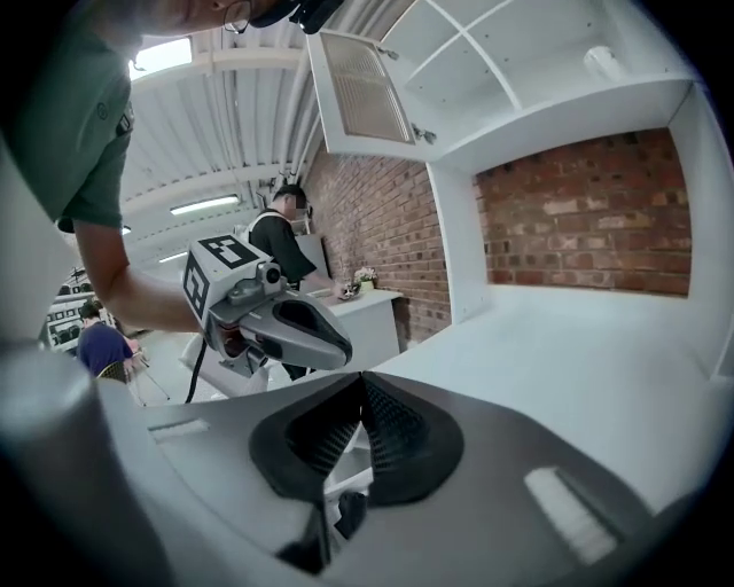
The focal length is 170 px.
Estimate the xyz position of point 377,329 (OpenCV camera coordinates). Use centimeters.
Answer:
(8.6, 27.0, 108.2)

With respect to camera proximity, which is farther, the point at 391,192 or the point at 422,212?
the point at 391,192

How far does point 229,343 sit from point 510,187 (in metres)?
0.83

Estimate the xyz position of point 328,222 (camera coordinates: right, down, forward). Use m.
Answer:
(-0.438, -0.790, 2.036)

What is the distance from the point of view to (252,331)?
134 mm

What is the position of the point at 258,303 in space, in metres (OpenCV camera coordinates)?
(-0.109, 0.016, 0.162)

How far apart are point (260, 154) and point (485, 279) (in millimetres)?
3000

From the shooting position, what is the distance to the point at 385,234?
1.16 meters

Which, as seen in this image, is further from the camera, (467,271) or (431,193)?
(431,193)

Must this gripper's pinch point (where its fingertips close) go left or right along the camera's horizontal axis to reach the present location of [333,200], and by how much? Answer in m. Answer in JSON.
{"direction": "left", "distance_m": 0.332}

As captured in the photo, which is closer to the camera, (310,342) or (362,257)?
(310,342)

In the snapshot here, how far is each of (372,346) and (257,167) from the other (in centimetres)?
300.4

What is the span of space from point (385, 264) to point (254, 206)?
13.244ft

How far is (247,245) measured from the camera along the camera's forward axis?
188 millimetres

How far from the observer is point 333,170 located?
1.57 metres

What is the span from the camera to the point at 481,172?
52.2 centimetres

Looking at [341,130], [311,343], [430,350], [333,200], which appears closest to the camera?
[311,343]

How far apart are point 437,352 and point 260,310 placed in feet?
1.33

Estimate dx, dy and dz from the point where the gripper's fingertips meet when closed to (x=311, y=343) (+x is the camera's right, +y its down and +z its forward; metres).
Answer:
(-0.038, -0.005, 0.034)

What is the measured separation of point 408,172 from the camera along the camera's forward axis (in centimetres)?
83.2

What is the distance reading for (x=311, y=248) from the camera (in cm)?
223.8

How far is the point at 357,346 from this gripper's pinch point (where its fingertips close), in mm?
973

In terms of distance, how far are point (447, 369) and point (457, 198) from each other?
1.621 ft

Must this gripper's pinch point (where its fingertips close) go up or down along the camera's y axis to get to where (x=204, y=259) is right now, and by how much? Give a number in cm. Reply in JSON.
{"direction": "up", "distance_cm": 7.9}

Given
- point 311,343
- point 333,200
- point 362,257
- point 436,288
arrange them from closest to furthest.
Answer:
point 311,343 < point 436,288 < point 362,257 < point 333,200

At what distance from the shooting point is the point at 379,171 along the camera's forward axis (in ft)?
3.36

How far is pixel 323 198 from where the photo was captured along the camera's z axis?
1962 millimetres
